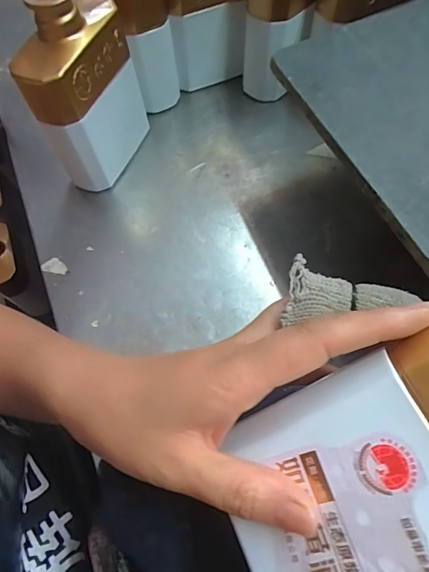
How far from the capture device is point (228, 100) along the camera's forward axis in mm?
492

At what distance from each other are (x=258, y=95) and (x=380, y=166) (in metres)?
0.263

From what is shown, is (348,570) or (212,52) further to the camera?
(212,52)

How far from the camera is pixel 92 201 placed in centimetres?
42.6

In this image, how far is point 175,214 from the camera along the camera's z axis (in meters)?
0.409

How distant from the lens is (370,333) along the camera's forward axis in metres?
0.154

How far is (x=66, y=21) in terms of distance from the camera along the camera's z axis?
30.1 cm

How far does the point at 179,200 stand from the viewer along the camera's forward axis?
416mm

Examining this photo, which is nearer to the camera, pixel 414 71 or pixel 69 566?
pixel 69 566

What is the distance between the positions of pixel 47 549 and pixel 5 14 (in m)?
0.690

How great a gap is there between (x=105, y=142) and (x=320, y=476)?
0.345 metres

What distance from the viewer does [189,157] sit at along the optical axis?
440 mm

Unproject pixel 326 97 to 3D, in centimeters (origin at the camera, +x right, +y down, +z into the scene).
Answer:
(8.6, -14.6, 30.6)

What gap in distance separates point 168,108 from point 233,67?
93 millimetres

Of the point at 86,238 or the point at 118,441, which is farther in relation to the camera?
the point at 86,238

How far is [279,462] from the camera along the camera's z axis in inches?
6.47

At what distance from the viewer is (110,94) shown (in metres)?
0.364

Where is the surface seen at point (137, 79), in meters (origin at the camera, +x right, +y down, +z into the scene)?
(-0.080, -0.214, 0.404)

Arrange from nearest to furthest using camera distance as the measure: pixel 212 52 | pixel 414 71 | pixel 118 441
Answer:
1. pixel 118 441
2. pixel 414 71
3. pixel 212 52

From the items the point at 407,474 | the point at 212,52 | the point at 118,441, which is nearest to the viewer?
the point at 407,474

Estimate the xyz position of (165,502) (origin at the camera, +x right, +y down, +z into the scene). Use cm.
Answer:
(-2.6, 11.4, 21.2)

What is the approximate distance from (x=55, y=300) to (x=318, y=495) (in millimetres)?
304

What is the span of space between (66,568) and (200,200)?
1.064ft
